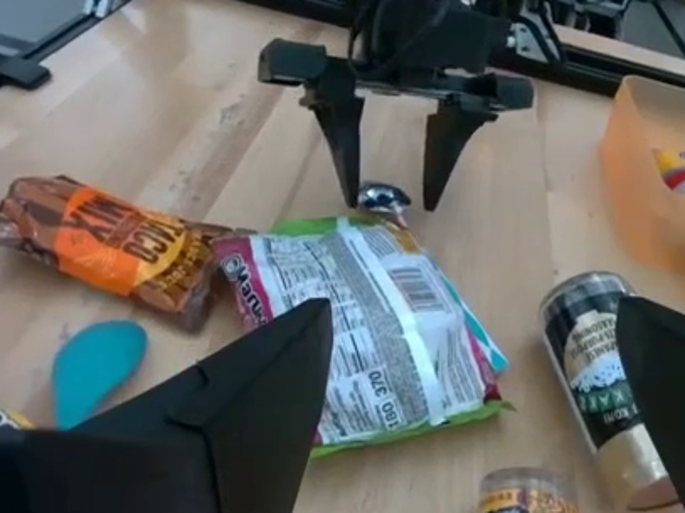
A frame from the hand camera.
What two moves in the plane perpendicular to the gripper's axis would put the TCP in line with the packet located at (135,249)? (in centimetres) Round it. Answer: 16 cm to the left, 6 cm down.
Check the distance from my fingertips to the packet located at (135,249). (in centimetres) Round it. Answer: Approximately 24 cm.
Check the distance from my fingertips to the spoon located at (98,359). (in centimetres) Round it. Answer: Approximately 22 cm.
